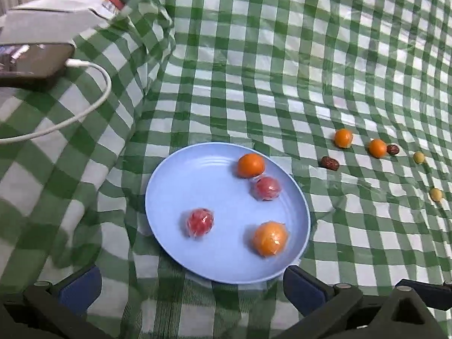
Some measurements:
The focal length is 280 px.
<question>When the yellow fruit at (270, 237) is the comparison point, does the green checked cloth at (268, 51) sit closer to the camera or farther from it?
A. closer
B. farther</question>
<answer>B</answer>
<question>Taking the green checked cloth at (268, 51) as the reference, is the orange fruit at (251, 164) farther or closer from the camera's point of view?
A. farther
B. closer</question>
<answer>B</answer>
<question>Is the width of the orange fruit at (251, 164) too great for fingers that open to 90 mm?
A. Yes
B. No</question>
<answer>B</answer>
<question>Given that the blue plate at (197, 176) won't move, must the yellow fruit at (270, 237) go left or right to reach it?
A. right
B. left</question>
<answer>B</answer>
